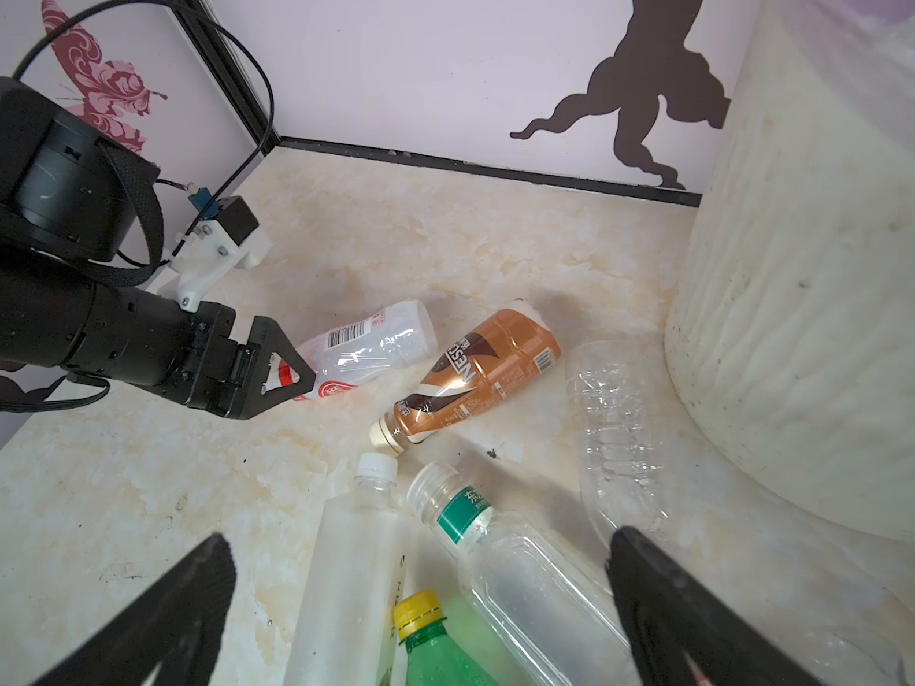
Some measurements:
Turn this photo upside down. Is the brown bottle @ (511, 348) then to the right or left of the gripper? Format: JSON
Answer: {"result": "left"}
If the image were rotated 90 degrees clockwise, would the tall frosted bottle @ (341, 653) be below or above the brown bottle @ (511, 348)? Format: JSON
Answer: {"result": "above"}
